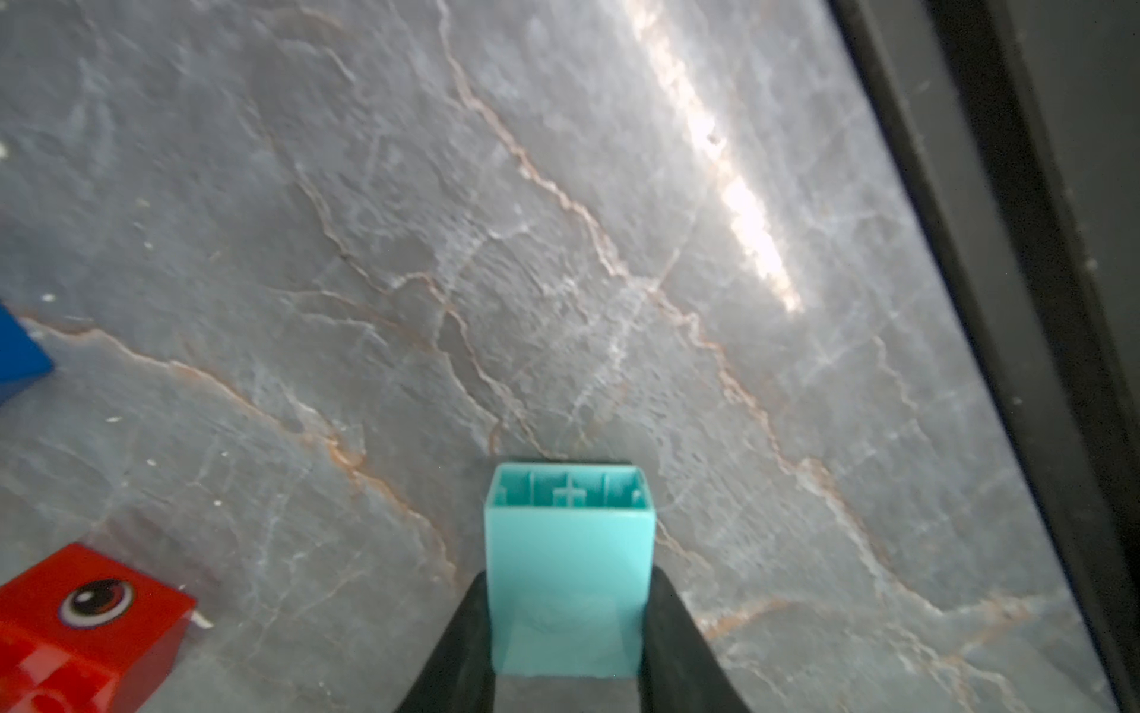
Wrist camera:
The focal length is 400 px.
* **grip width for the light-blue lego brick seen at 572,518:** 32 millimetres
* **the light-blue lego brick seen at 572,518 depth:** 76 millimetres
